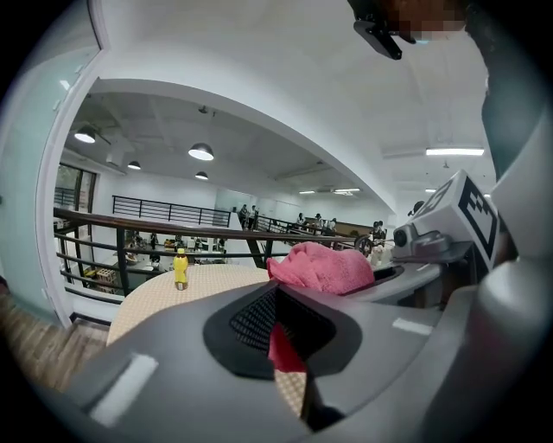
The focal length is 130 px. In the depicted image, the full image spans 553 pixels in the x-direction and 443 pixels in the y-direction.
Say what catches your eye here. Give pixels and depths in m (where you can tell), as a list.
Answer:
- cloth [321,265]
- small yellow bottle [181,268]: 0.565 m

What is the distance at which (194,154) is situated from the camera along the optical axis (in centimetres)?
250.0

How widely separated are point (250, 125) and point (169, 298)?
181.31 inches

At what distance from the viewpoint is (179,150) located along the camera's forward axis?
15.969 ft

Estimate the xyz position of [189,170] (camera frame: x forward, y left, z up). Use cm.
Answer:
(579.3, 448.0, 249.3)

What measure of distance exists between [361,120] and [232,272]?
412.0 centimetres

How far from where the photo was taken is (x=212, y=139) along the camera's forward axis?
4.439 m

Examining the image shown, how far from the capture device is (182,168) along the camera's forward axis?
5555 millimetres

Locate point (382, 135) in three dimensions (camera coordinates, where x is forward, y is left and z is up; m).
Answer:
(2.757, -3.054, 2.418)

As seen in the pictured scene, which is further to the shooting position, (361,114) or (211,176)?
(211,176)

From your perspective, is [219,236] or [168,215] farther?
[168,215]

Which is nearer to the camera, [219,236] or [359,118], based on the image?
[219,236]

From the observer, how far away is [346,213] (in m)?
7.142

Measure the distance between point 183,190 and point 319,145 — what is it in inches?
285.08

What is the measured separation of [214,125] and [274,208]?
542.0 cm

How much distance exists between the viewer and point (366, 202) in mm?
6372

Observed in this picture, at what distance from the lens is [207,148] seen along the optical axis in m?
2.411

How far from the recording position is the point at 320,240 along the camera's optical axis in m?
1.910
